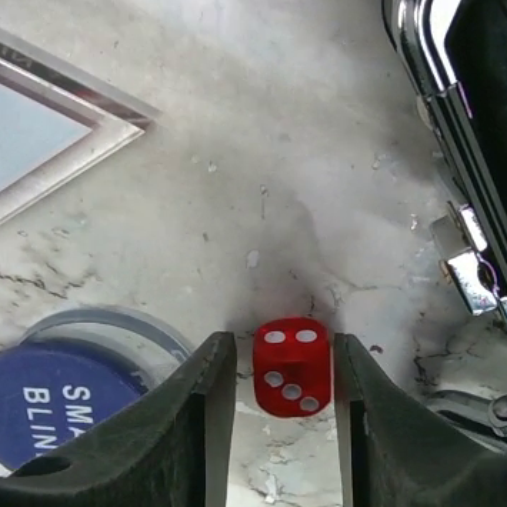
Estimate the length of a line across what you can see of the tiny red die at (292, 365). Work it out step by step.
Physical size ≈ 2.4 cm
Opposite edges: (292, 317), (292, 416)
Size in the image = 416 - 317 = 99 px
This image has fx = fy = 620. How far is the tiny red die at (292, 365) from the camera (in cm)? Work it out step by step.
Distance from the camera = focal length × physical size / size in the image = 620 × 2.4 / 99 = 15.0 cm
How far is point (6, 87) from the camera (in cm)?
12.1
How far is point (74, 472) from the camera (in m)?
0.068
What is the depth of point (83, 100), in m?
0.124
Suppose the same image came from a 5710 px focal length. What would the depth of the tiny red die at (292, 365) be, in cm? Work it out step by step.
Distance from the camera = focal length × physical size / size in the image = 5710 × 2.4 / 99 = 138.4 cm
